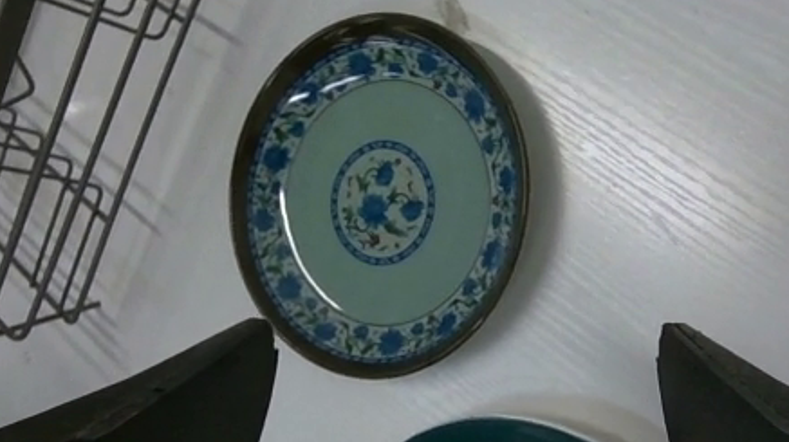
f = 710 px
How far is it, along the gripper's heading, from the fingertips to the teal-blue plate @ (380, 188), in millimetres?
In the gripper's forward direction, the gap from the tips to the teal-blue plate @ (380, 188) measures 135 mm.
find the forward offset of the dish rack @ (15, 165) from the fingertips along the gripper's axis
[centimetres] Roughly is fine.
Along where the gripper points, the separation between its tips and the dish rack @ (15, 165) is 23 cm.
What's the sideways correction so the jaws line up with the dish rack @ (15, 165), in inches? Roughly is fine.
The lateral shift required before the jaws line up with the dish rack @ (15, 165) is 11 in to the left.
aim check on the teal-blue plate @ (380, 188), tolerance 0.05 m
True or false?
False
